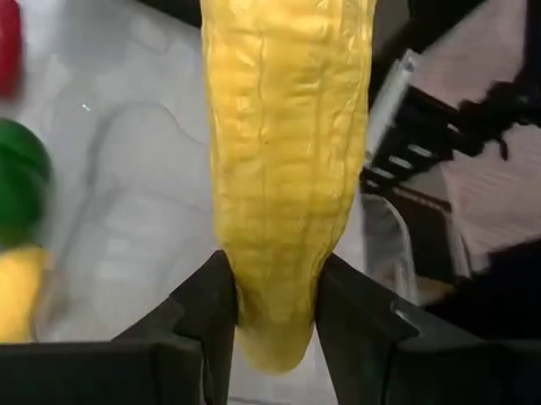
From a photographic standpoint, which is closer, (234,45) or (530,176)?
(234,45)

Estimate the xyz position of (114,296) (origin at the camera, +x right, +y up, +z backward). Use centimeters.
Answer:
(-12.3, -7.4, -27.6)

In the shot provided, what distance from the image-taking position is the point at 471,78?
7.777 ft

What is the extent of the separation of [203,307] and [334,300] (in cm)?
3.1

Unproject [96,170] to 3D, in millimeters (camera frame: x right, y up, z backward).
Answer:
(-152, 28, -306)

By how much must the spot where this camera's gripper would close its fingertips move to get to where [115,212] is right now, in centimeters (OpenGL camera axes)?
(-13.4, 1.2, -19.2)

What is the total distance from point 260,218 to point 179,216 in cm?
26.0

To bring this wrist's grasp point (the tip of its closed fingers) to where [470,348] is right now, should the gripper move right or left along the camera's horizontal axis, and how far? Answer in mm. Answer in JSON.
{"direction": "right", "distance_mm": 22}

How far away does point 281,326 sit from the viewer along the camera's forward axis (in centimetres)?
10.0

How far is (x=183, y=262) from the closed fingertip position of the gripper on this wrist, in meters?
0.225

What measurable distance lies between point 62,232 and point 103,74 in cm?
16.6

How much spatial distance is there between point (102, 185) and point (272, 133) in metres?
0.269

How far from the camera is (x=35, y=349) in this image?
3.4 cm

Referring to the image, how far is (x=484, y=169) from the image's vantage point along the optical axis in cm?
218.5

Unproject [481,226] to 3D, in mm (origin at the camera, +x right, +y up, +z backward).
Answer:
(1172, -136, -2129)

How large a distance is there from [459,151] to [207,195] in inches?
19.68

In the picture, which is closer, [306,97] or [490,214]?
[306,97]

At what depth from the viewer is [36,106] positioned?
0.981 feet

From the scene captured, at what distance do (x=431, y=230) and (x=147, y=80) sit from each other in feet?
5.958

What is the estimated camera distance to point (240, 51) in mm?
73

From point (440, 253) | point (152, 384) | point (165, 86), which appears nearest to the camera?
point (152, 384)

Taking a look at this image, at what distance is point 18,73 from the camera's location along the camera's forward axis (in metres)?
0.276

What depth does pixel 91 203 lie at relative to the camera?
0.294 m

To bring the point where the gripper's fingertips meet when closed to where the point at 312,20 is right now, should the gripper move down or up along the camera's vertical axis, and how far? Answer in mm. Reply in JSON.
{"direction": "up", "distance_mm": 55}

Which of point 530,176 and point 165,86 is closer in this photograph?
point 165,86

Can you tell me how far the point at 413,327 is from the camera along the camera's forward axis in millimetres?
64

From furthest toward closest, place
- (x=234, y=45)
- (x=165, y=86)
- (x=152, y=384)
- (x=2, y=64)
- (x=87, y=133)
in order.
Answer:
(x=165, y=86) → (x=87, y=133) → (x=2, y=64) → (x=234, y=45) → (x=152, y=384)
